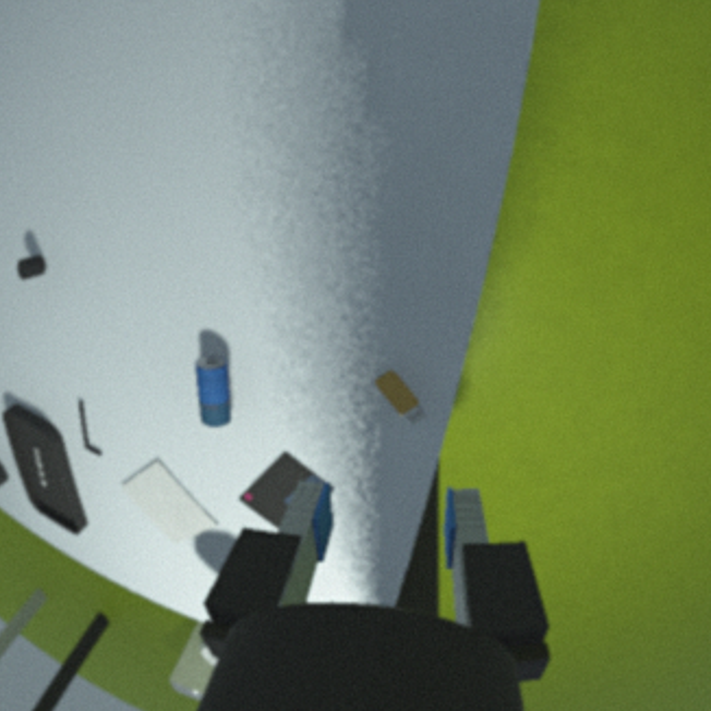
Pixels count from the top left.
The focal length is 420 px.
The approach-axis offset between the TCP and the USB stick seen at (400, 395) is 14.7 cm.
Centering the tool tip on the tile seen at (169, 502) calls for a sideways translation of 24.2 cm left.
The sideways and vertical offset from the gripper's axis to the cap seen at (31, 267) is 34.4 cm left and 8.1 cm up.
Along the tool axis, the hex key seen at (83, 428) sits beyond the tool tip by 16.2 cm.
